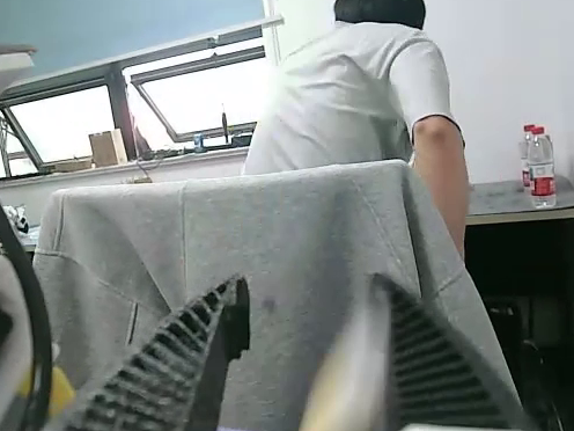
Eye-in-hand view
**Question:** Which sits closer to the camera, pixel [207, 126] or pixel [257, 16], in this frame?
**Answer:** Pixel [257, 16]

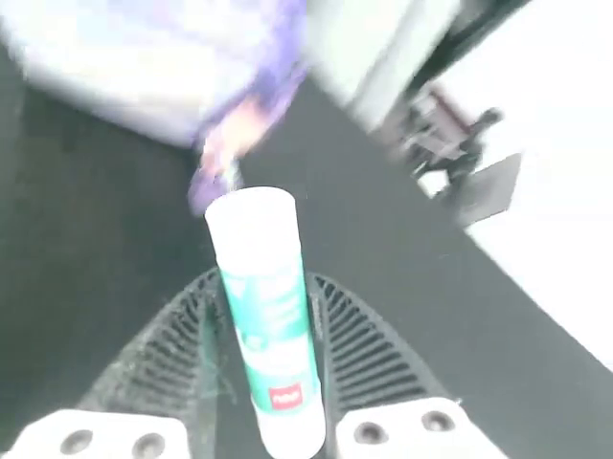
**Question:** Which sits closer to the camera, pixel [462, 306] or pixel [565, 81], in this frame?
**Answer:** Pixel [462, 306]

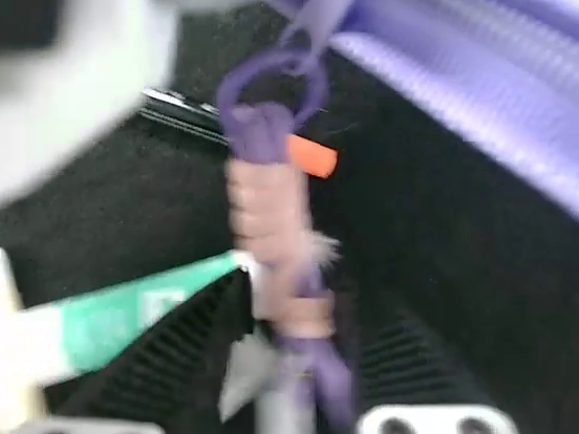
**Question:** Which sits closer to the camera, pixel [173, 362] or pixel [13, 416], in this frame?
**Answer:** Pixel [173, 362]

